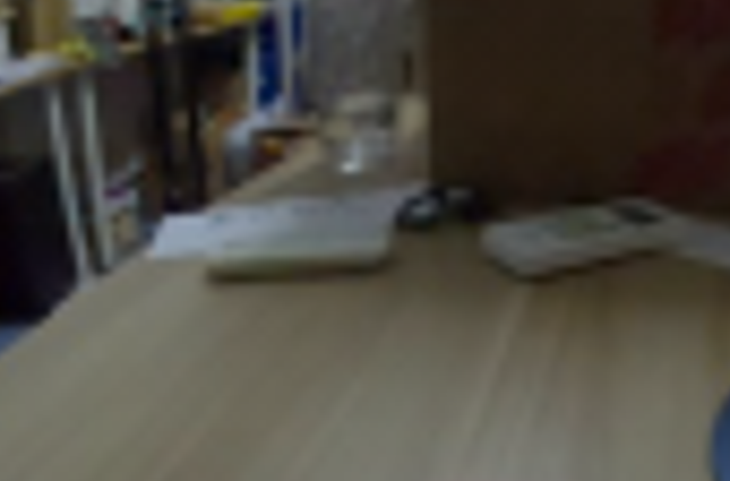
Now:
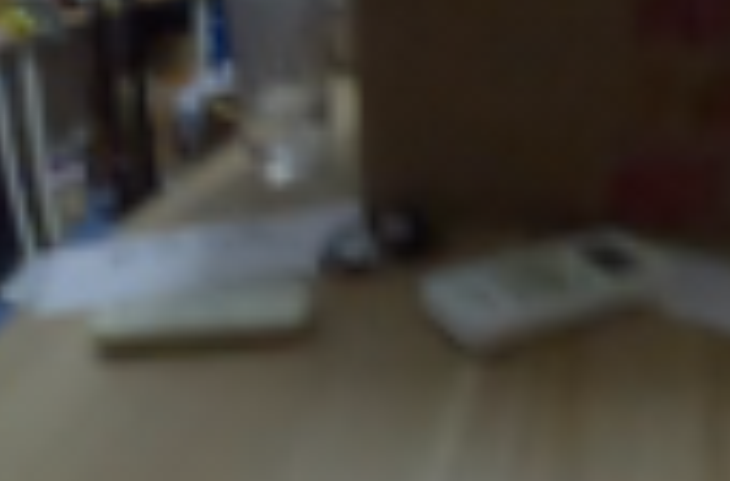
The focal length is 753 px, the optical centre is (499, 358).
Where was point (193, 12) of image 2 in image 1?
[244, 50]
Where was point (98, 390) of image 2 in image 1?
[206, 309]
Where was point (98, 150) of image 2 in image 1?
[152, 179]
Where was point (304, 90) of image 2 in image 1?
[376, 95]
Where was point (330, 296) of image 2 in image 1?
[405, 241]
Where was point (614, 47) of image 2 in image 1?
[636, 47]
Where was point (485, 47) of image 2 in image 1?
[531, 48]
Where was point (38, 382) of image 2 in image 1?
[157, 301]
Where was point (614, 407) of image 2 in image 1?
[637, 314]
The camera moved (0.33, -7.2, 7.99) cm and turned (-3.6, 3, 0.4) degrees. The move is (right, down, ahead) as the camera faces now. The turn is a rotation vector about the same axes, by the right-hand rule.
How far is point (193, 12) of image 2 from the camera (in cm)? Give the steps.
In image 1: (244, 50)
Lens distortion: too large to triangulate
Depth by eye ~ 263.0 cm
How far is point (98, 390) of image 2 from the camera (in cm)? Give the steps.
In image 1: (206, 309)
Lens distortion: too large to triangulate
Depth by eye ~ 32.8 cm
